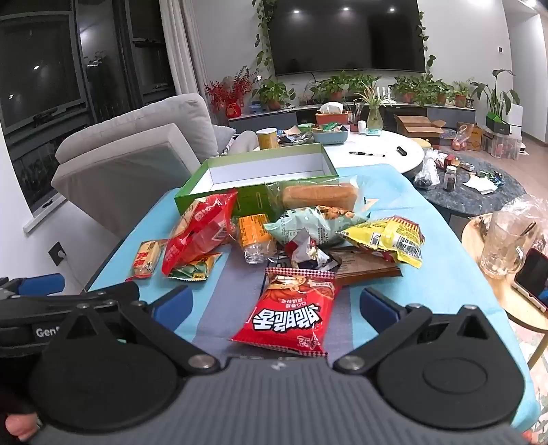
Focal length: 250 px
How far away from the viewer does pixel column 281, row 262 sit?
Estimated at 12.9 in.
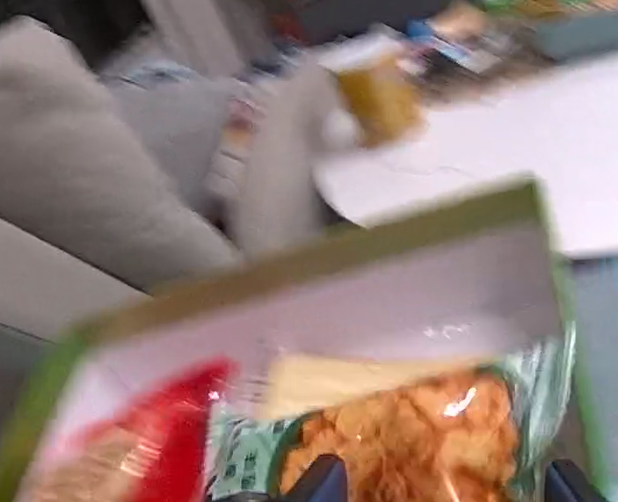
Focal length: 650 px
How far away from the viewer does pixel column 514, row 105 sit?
Estimated at 27.9 in.
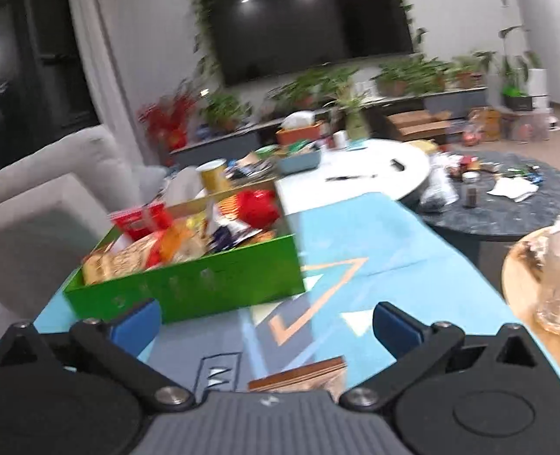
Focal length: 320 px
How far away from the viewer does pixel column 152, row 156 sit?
Estimated at 95.5 in.
